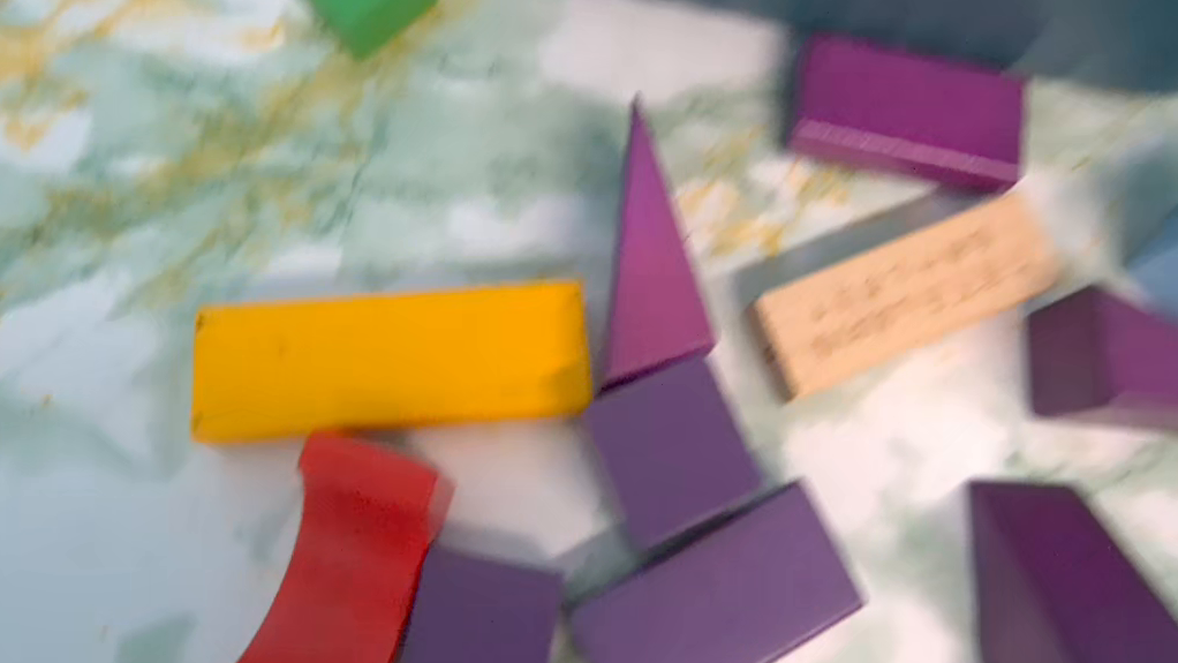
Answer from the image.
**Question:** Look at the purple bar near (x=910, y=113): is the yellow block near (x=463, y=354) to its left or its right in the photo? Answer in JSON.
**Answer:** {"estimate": "left"}

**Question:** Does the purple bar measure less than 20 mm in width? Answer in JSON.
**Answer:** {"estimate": false}

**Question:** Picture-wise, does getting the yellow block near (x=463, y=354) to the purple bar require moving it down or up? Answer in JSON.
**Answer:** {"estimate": "up"}

